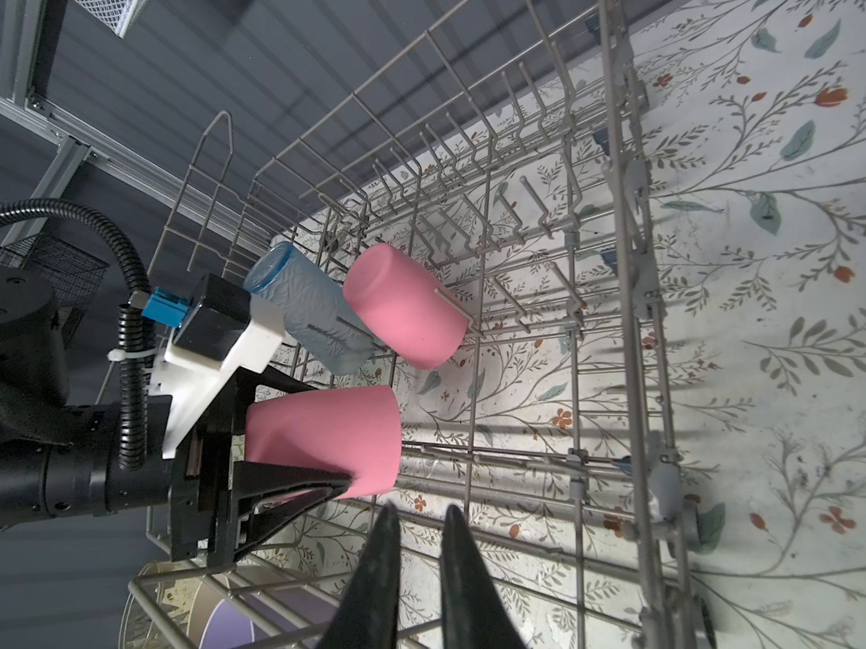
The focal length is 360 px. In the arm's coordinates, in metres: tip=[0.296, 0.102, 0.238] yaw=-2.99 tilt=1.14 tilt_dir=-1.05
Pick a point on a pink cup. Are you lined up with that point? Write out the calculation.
Pink cup: pixel (390, 287)
Where the gripper would land if lowered straight down: (623, 537)
Error right in the image ≈ -0.099 m
Error up in the image ≈ 0.166 m
Image right, in the arm's axes = (cos(yaw), sin(yaw)) = (cos(-2.99), sin(-2.99)) = (-0.989, -0.151)
Image up, in the arm's axes = (-sin(yaw), cos(yaw)) = (0.151, -0.989)
Move = error right × image right + error up × image up = -0.099 × (-0.989, -0.151) + 0.166 × (0.151, -0.989) = (0.123, -0.149) m
New position = tip + move = (0.296, 0.102) + (0.123, -0.149) = (0.419, -0.047) m
Distance to move = √(0.123² + (-0.149)²) = 0.193 m
Lined up (within 0.02 m)? 0.193 ≥ 0.02, so no
